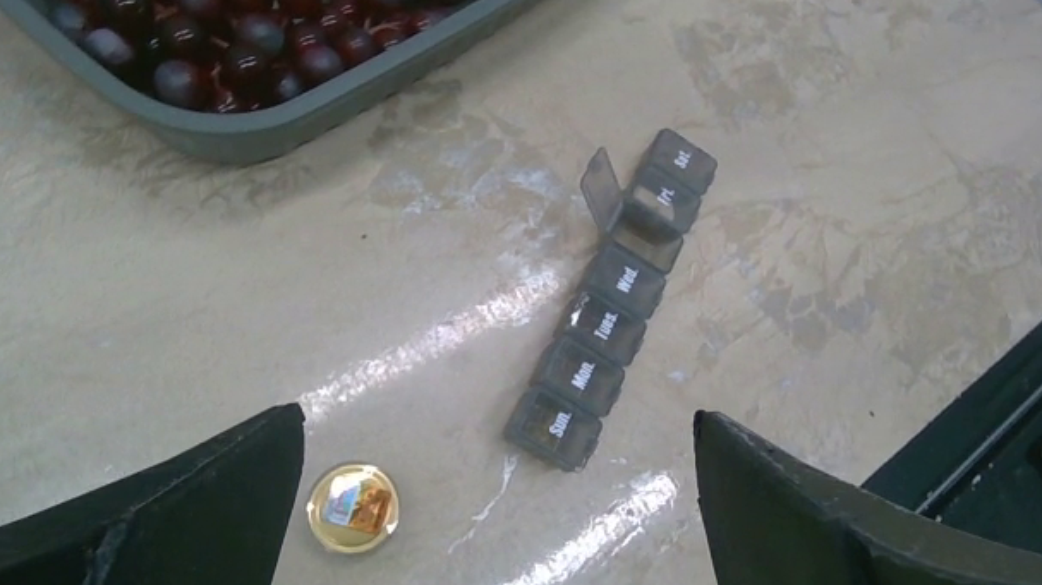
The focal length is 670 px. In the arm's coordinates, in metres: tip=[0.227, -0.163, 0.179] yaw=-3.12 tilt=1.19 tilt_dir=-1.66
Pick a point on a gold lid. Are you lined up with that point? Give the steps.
Gold lid: pixel (352, 510)
Where the gripper would land, going straight down: (407, 484)
Offset right in the picture ≈ -0.023 m
Offset up in the picture ≈ -0.013 m
Picture right, in the arm's axes = (cos(yaw), sin(yaw)) = (cos(-3.12), sin(-3.12)) = (-1.000, -0.022)
Picture up, in the arm's axes = (-sin(yaw), cos(yaw)) = (0.022, -1.000)
Move = offset right × picture right + offset up × picture up = -0.023 × (-1.000, -0.022) + (-0.013) × (0.022, -1.000) = (0.023, 0.014) m
New position = tip + move = (0.227, -0.163) + (0.023, 0.014) = (0.250, -0.149) m
Length of the move = √(0.023² + 0.014²) = 0.027 m
Lined up (within 0.02 m)? 0.027 ≥ 0.02, so no
